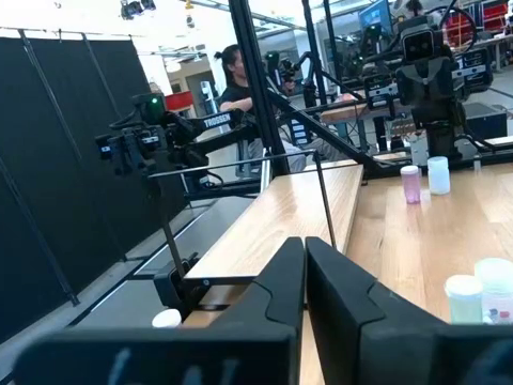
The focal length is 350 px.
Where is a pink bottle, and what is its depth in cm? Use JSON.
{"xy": [409, 171], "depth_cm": 58.2}
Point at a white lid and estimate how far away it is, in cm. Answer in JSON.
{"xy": [462, 287], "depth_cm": 27.6}
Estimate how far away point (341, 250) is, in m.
0.416
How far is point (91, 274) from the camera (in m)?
2.672
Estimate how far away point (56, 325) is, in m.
2.252
